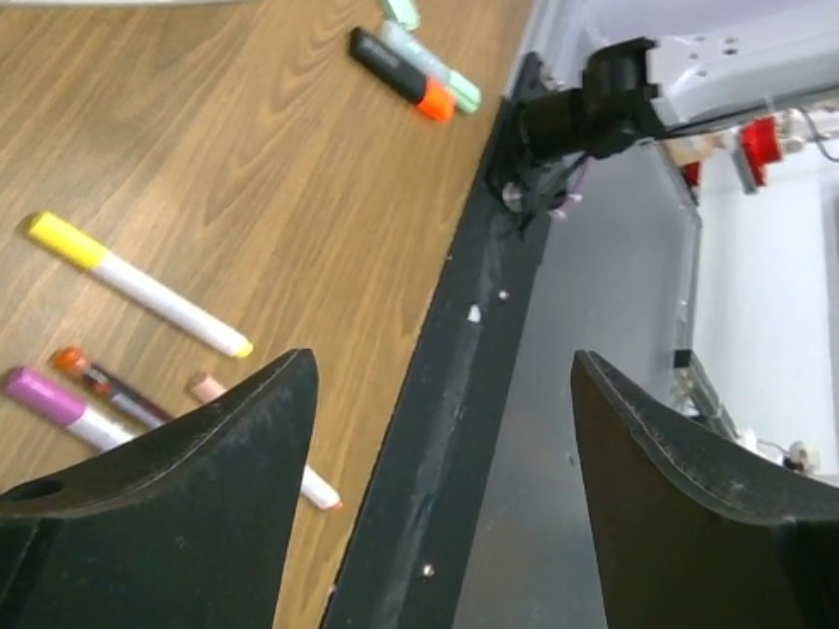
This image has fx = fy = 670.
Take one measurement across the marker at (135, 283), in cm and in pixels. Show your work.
Physical size ≈ 12.2 cm
Edge pixels: (33, 221), (249, 352)
Size in the image = √((249 − 33)² + (352 − 221)²) = 253 px
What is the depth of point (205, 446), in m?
0.091
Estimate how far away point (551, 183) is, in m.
0.682
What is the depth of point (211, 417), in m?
0.103
